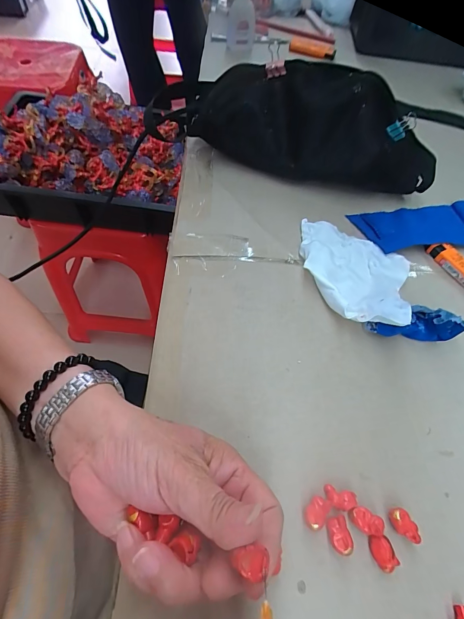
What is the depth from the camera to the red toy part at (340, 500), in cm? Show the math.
Opposite edges: (324, 492), (357, 503)
True size across the line of sight ≈ 2.4 cm
Size in the image = √((357 - 324)² + (503 - 492)²) = 35 px
Focal length ≈ 320 px
Depth = focal length × true size / size in the image = 320 × 2.4 / 35 = 21.9 cm
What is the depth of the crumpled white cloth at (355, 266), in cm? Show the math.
Opposite edges: (300, 256), (410, 305)
True size across the line of sight ≈ 11.6 cm
Size in the image = √((410 - 300)² + (305 - 256)²) = 120 px
Depth = focal length × true size / size in the image = 320 × 11.6 / 120 = 30.9 cm
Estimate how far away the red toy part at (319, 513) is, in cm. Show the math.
Opposite edges: (322, 497), (310, 528)
True size across the line of sight ≈ 2.3 cm
Size in the image = √((322 - 310)² + (528 - 497)²) = 33 px
Depth = focal length × true size / size in the image = 320 × 2.3 / 33 = 22.3 cm
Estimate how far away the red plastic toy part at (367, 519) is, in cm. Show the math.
Opposite edges: (349, 512), (384, 533)
True size across the line of sight ≈ 2.8 cm
Size in the image = √((384 - 349)² + (533 - 512)²) = 41 px
Depth = focal length × true size / size in the image = 320 × 2.8 / 41 = 21.9 cm
